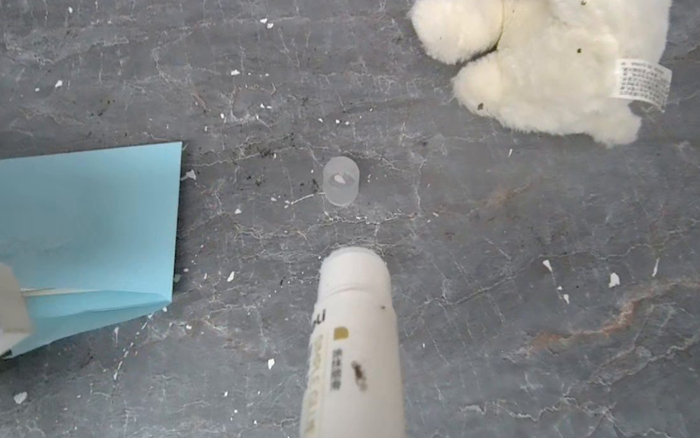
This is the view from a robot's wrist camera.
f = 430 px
Q: What's the depth to the glue stick located at (355, 324), in mm?
A: 108 millimeters
Q: Give the 3D distance separating the glue stick located at (355, 324) and the spot at pixel (494, 70). (in mm)
A: 262 millimeters
Q: Who's closer to the camera, the spot at pixel (622, 243) or the spot at pixel (372, 415)?
A: the spot at pixel (372, 415)
Q: Judging from the image, how far is the spot at pixel (241, 428) from the spot at pixel (471, 80), in mm?
A: 278 millimeters
Q: I want to know how far the spot at pixel (494, 70) is from the camera. (in mm)
A: 313 millimeters
